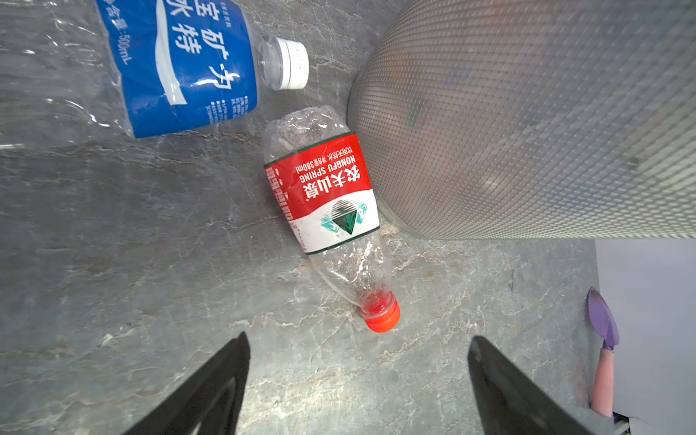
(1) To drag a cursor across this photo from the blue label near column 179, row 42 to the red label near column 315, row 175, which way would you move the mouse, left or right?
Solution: Right.
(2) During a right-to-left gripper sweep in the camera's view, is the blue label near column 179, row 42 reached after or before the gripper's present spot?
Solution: After.
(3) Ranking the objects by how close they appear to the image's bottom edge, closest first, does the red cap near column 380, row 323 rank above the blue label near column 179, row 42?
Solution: Yes.
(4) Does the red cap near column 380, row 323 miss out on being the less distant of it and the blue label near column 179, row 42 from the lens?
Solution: Yes.
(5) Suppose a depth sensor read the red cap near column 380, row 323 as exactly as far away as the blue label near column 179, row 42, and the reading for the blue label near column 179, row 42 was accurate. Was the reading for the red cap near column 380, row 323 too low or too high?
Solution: Too low.
